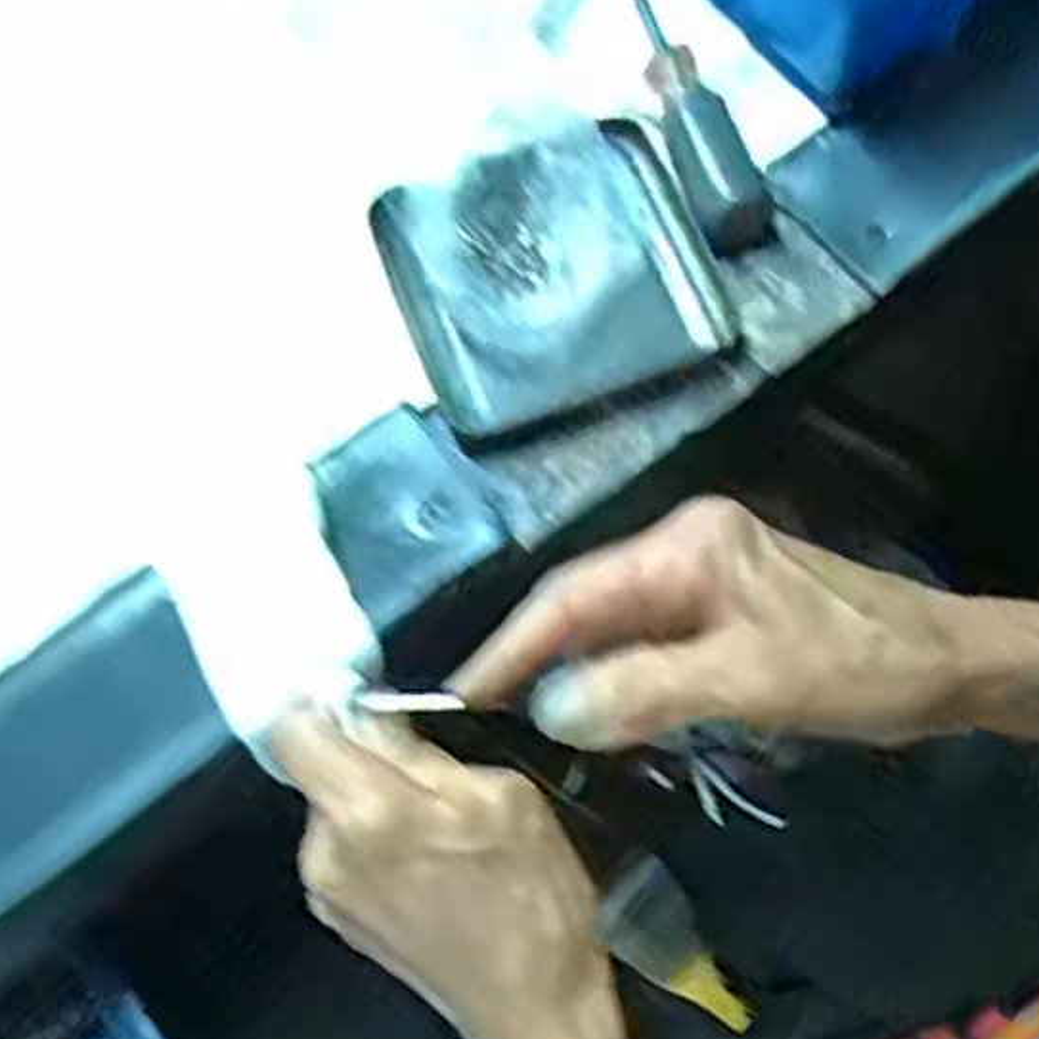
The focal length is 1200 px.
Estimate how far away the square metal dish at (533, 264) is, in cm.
37.8
